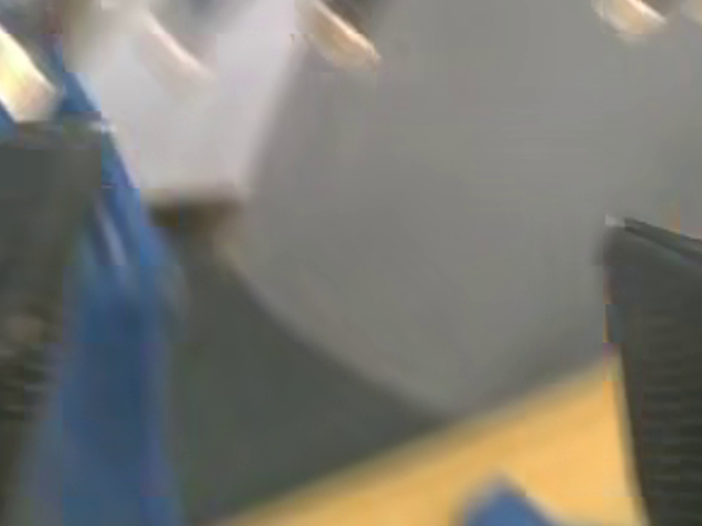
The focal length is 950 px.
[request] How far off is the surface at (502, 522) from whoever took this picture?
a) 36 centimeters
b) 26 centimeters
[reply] a
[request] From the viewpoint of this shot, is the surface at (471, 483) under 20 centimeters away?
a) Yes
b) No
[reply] b
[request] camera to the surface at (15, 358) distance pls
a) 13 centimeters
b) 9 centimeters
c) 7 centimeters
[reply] c
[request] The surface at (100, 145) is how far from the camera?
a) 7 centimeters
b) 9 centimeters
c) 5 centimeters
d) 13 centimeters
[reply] b
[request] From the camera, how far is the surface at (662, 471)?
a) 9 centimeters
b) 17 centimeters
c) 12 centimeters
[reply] a
